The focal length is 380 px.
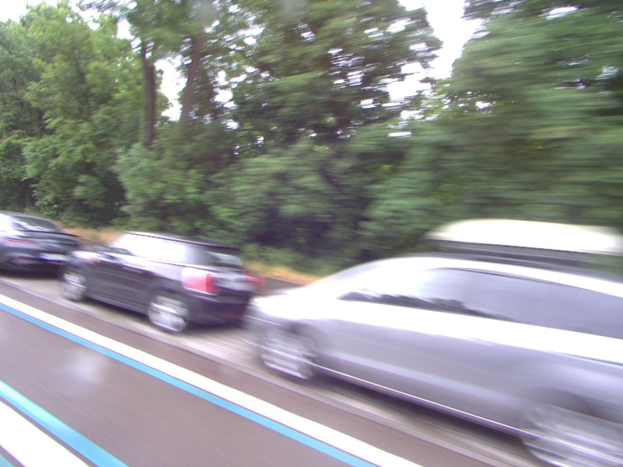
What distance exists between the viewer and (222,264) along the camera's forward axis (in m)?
5.91

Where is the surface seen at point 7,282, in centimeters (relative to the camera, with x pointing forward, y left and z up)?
(781, 628, -97)

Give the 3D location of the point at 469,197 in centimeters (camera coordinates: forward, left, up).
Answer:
(838, -342, 75)

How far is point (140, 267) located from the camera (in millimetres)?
5897

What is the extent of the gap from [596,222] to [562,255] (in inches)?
157

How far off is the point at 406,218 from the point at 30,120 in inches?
964

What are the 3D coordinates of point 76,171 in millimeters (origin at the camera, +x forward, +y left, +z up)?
(19646, 12084, 3059)

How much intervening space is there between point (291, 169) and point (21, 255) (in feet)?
23.5

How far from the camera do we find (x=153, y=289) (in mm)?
5657

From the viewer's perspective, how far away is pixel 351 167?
37.4ft

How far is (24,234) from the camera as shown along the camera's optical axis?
8.27m

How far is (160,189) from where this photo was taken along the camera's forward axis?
14.9 meters

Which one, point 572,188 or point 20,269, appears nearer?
point 572,188

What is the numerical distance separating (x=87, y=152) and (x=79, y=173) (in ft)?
5.97

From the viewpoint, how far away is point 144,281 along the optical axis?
19.1 feet

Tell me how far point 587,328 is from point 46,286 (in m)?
9.16

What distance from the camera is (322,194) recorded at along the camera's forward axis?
37.7 ft

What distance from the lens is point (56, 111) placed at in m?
20.8

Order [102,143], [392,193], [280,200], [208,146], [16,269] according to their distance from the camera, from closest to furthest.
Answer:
[16,269]
[392,193]
[280,200]
[208,146]
[102,143]

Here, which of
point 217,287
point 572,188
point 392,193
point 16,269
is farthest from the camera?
point 392,193

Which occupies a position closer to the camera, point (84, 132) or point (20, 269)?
point (20, 269)

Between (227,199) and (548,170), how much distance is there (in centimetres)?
1228

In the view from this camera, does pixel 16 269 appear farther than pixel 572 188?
Yes
